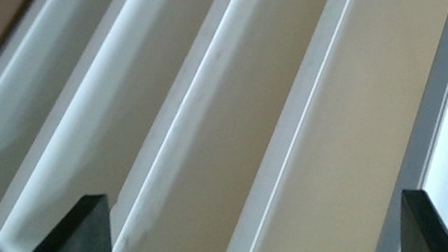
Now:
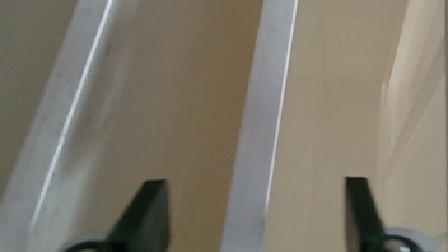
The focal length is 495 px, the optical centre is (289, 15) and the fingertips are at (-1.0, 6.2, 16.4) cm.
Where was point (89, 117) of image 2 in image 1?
[199, 97]
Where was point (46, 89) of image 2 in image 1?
[176, 78]
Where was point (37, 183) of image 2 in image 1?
[165, 131]
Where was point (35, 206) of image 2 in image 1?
[161, 144]
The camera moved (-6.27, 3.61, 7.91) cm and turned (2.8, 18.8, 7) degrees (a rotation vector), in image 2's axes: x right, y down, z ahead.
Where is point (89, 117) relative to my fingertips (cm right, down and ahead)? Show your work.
Same point in image 1: (199, 97)
Lens distortion: small
Corrected for the turn = (199, 97) rotated by (-2.8, -18.8, -7) degrees = (26, 157)
Shift in x = 26 - 89 = -63 px
Pixels from centre = 26 - 289 = -263 px
Depth = (focal length · move right - pixels from centre · move ahead) / shift = (495 · (-6.27) - (-263) · 7.91) / (-63) = (-3103.65 - (-2080.33)) / (-63) = -1023.32 / (-63) = 16.2 cm
Right of the camera = (x - centre x) · depth / focal length = (89 - 289) · 16.2 / 495 = -6.5 cm
Down from the camera = (y - centre y) · depth / focal length = (117 - 15) · 16.2 / 495 = 3.3 cm
Offset = (right, down, depth) - fingertips = (-6.5, 3.3, 16.2) - (-1.0, 6.2, 16.4) = (-5.5, -2.9, -0.2) cm
Between the fingers? no
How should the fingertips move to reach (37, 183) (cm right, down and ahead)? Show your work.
Same point in image 1: (165, 131)
Lens distortion: small
Corrected for the turn = (165, 131) rotated by (-2.8, -18.8, -7) degrees = (-13, 204)
Shift in x = -13 - 37 = -50 px
Pixels from centre = -13 - 289 = -302 px
Depth = (focal length · move right - pixels from centre · move ahead) / shift = (495 · (-6.27) - (-302) · 7.91) / (-50) = (-3103.65 - (-2388.82)) / (-50) = -714.83 / (-50) = 14.3 cm
Right of the camera = (x - centre x) · depth / focal length = (37 - 289) · 14.3 / 495 = -7.3 cm
Down from the camera = (y - centre y) · depth / focal length = (183 - 15) · 14.3 / 495 = 4.9 cm
Offset = (right, down, depth) - fingertips = (-7.3, 4.9, 14.3) - (-1.0, 6.2, 16.4) = (-6.3, -1.3, -2.1) cm
Between the fingers? no
